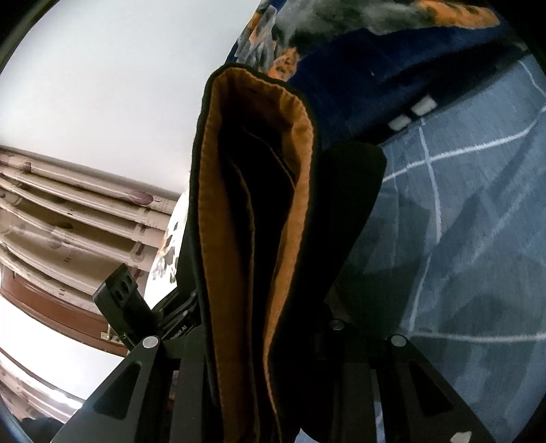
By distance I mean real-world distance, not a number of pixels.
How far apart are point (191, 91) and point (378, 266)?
0.506m

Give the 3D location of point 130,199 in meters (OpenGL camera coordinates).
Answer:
(-0.705, 0.161, -0.869)

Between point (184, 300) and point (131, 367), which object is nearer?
point (131, 367)

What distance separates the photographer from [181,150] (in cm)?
63.7

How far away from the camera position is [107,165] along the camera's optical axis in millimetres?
763

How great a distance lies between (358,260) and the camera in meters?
0.152

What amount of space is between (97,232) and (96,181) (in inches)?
10.26

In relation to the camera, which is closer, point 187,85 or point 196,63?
point 196,63

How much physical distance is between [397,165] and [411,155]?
1.5cm

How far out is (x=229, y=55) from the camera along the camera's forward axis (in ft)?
0.890

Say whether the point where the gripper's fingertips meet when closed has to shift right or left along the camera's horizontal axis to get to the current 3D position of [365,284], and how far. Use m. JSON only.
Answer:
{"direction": "right", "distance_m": 0.068}

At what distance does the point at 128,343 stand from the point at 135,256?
33.60 inches

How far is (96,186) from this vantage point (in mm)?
769

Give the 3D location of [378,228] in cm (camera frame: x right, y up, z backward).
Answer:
(8.0, 0.2, -14.1)

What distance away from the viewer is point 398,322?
106mm

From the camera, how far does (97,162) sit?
72.8 centimetres

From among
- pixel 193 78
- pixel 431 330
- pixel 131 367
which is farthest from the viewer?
pixel 193 78

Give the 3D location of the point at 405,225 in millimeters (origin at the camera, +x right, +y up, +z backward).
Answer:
(91, 4, -121)

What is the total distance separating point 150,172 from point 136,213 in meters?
0.224

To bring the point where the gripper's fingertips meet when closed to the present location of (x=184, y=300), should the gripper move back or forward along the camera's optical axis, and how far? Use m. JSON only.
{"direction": "forward", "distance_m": 0.066}

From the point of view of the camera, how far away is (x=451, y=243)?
8.8 cm

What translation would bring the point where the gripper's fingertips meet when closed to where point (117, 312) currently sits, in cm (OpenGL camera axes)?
(-16.8, -5.1, -4.0)

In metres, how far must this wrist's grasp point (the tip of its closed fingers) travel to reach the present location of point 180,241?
0.656

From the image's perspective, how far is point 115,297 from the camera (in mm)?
170

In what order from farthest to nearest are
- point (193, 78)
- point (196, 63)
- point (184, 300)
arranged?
1. point (193, 78)
2. point (196, 63)
3. point (184, 300)

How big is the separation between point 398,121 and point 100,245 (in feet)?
3.776

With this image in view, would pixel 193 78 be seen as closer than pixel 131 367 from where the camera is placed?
No
